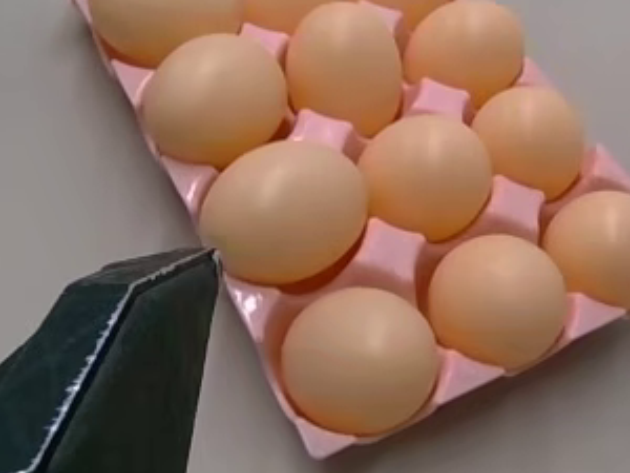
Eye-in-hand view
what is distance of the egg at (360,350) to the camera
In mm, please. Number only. 211
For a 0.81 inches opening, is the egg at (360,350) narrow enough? No.
